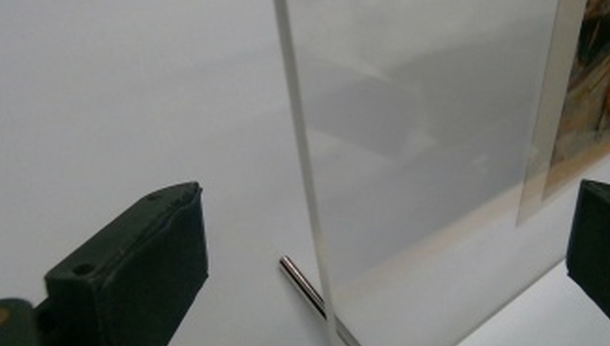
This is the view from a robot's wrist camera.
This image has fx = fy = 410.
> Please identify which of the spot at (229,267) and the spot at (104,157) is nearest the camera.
spot at (229,267)
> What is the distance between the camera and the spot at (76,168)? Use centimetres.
22
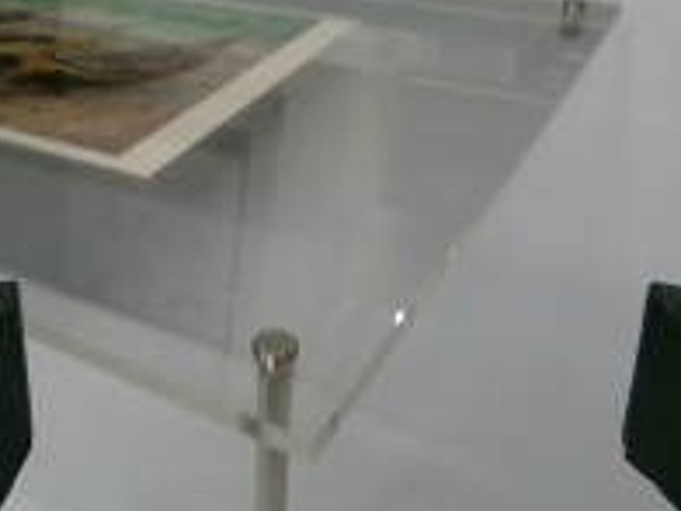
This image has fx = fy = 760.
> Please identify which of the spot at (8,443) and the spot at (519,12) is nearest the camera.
spot at (8,443)
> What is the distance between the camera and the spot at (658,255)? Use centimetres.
22
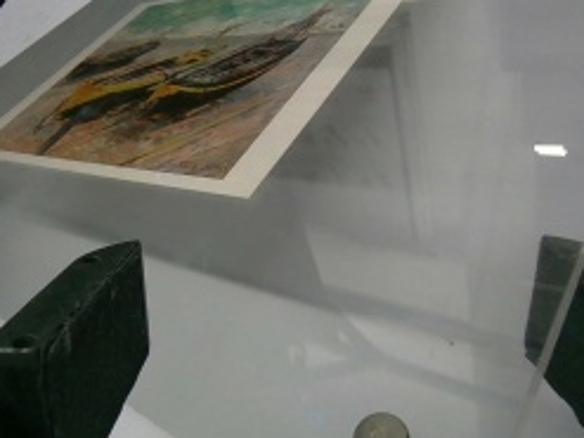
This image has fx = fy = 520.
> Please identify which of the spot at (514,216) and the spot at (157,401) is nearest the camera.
spot at (514,216)
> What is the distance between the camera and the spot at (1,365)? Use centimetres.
6
